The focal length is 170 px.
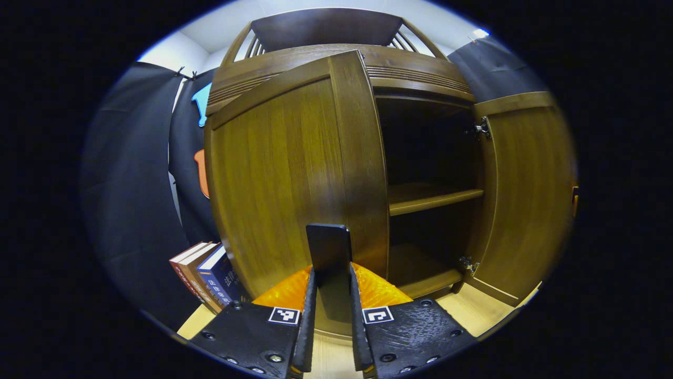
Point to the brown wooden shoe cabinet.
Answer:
(420,73)

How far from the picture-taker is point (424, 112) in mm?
293

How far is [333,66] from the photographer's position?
116mm

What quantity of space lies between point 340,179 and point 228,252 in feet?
0.802

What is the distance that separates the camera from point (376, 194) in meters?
0.135

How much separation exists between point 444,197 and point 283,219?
0.921 ft

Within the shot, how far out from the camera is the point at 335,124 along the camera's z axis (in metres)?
0.132

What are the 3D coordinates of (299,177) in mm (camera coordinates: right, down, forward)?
(-33, -16, 156)

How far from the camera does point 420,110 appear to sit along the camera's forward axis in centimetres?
28.2

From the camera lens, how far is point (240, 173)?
186 millimetres

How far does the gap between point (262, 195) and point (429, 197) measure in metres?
0.289

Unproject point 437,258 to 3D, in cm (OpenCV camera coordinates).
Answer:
(34.4, 25.2, 44.7)

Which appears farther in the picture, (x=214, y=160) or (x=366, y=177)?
(x=214, y=160)

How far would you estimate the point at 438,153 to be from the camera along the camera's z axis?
0.420m

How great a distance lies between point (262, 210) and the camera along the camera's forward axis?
0.184 m

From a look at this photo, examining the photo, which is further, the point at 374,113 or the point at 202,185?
the point at 202,185

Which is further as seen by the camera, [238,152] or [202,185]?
[202,185]

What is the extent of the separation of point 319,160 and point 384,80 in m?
0.206
